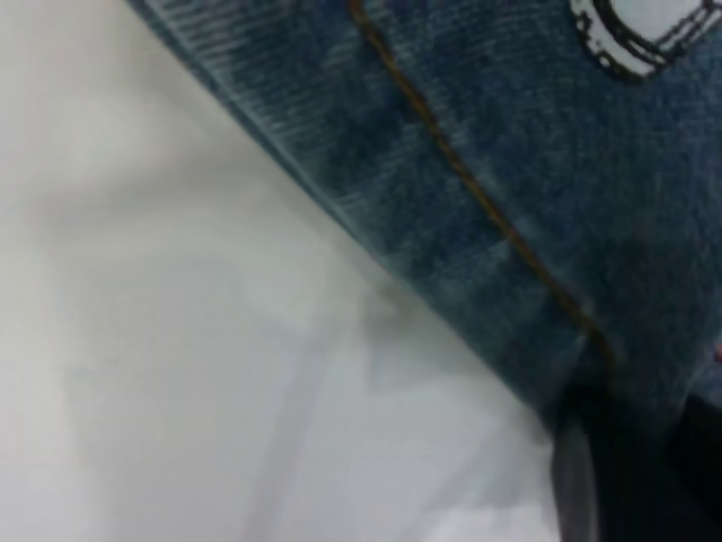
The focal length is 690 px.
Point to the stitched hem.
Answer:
(452, 192)

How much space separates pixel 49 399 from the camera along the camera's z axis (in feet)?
0.406

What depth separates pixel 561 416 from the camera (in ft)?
0.409

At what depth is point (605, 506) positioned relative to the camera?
8.7 cm

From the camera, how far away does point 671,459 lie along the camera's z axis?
10.3 centimetres

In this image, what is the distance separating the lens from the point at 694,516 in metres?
0.087

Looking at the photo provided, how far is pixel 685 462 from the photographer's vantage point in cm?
10.1

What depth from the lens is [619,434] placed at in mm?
106

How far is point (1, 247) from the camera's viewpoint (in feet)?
0.364
